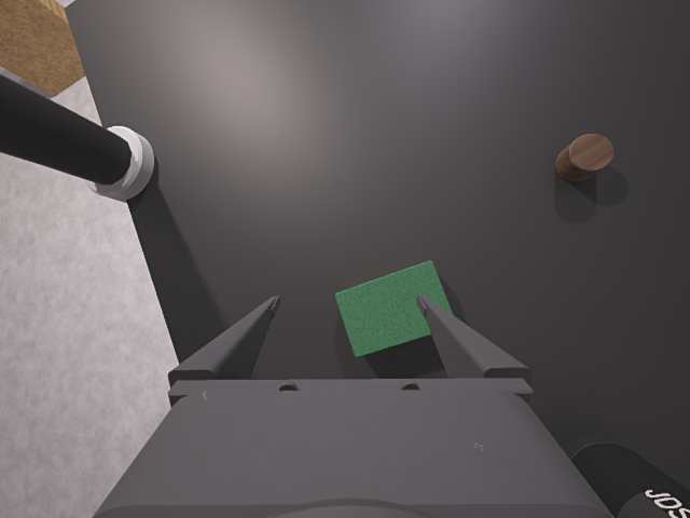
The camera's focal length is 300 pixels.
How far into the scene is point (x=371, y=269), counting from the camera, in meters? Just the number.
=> 0.306
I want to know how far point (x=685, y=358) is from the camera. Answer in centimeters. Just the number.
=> 24.5
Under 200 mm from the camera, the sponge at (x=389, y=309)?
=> No.
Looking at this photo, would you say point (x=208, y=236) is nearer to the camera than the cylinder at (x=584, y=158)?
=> No.
